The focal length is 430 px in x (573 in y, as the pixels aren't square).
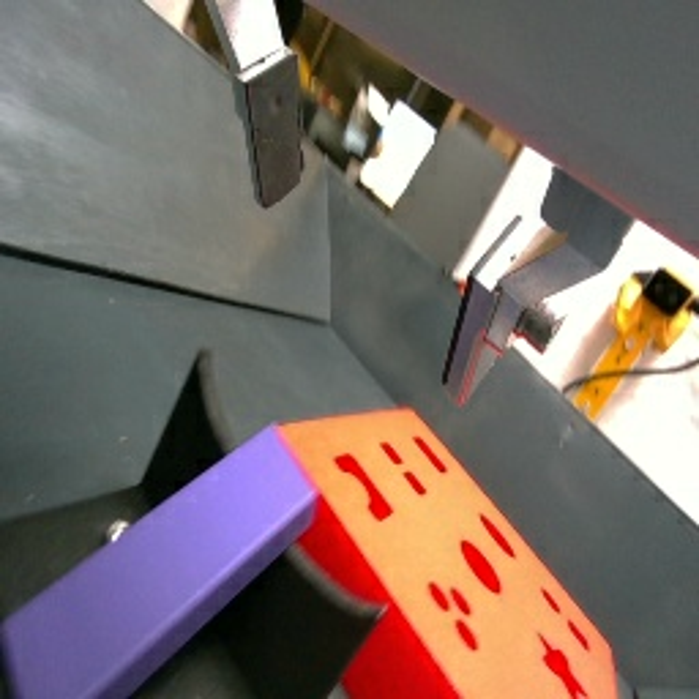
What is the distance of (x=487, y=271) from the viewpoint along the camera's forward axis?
4.56 inches

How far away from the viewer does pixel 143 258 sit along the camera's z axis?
1.208 feet

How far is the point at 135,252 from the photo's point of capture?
1.188 feet

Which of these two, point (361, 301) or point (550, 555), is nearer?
point (550, 555)

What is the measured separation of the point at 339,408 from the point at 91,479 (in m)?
0.285

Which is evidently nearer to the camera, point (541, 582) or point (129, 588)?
point (129, 588)

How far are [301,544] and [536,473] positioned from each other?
0.385m

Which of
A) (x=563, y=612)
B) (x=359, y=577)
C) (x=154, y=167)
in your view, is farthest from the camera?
(x=154, y=167)

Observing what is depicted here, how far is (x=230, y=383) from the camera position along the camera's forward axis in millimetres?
359

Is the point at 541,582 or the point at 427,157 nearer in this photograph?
the point at 541,582

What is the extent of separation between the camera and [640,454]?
54.5 centimetres

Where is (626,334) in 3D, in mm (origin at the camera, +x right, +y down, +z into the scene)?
(368, -15, 545)

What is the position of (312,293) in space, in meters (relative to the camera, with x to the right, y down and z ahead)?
(-0.042, -0.060, 0.613)

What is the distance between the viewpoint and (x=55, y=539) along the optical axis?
0.173 metres

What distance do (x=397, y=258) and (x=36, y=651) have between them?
56.0cm

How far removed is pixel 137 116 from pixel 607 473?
0.573m

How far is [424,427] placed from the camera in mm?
433

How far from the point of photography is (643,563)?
0.466 m

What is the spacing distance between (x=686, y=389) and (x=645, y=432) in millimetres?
62

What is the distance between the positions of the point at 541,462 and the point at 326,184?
1.440 feet

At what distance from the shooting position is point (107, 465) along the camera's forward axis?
223 millimetres

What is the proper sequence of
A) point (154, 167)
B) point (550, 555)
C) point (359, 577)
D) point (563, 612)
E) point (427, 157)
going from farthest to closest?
point (427, 157) > point (550, 555) > point (154, 167) > point (563, 612) > point (359, 577)

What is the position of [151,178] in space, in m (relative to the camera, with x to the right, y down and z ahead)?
(-0.173, -0.116, 0.385)
